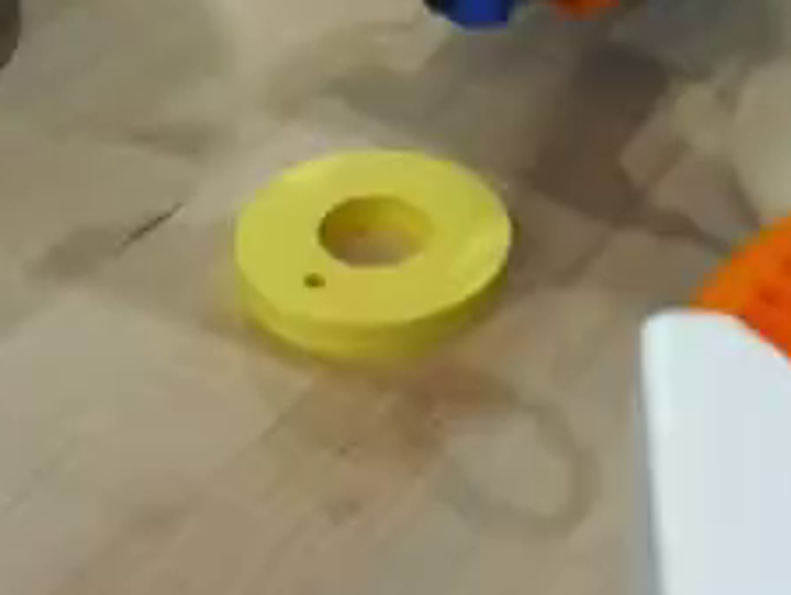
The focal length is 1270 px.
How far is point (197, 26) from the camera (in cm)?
54.3
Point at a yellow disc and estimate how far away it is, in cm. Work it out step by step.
Pixel: (376, 229)
Edges: (236, 255), (505, 255)
Size in the image = 505 - 236 = 269 px
True size ≈ 8.5 cm
Depth = focal length * true size / size in the image = 1270 * 8.5 / 269 = 40.1 cm
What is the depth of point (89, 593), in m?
0.319
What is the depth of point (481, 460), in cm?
36.1
